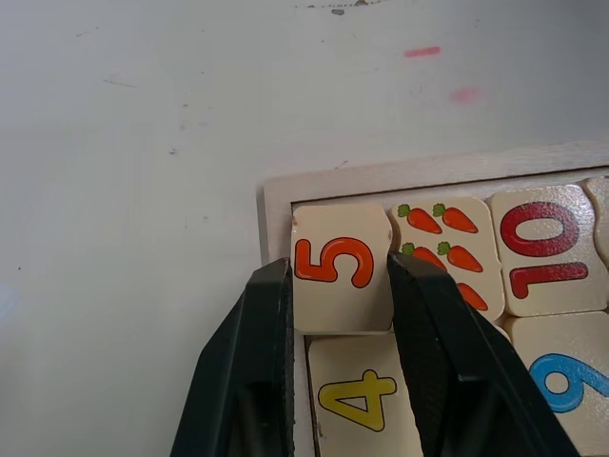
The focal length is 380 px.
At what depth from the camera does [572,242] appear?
104 mm

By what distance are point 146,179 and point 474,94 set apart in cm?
11.1

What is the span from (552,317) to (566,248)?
20 millimetres

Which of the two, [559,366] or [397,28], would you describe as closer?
[559,366]

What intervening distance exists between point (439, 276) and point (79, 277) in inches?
4.34

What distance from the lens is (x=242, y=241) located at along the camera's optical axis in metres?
0.118

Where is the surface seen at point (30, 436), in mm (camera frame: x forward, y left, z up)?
(114, 84, -63)

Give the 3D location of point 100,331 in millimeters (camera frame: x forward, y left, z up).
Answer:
(118, 64, -32)

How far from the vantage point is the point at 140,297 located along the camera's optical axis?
118 millimetres

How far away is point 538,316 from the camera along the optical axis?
0.101 m

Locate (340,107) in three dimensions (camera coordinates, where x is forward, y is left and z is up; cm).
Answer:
(12.3, -1.2, 4.0)

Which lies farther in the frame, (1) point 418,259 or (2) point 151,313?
(2) point 151,313

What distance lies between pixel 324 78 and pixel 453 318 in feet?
0.296

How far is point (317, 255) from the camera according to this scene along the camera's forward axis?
0.106 metres

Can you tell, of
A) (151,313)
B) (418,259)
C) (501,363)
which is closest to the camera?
(501,363)

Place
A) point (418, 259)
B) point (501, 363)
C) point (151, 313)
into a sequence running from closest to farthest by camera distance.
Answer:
1. point (501, 363)
2. point (418, 259)
3. point (151, 313)

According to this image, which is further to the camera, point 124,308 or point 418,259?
point 124,308

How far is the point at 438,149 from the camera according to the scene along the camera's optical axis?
0.386ft

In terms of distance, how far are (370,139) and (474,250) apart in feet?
0.152

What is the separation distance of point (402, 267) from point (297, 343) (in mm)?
40

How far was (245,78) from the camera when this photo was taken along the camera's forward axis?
128mm

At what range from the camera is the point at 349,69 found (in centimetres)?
12.5

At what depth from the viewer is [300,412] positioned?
10.4 centimetres
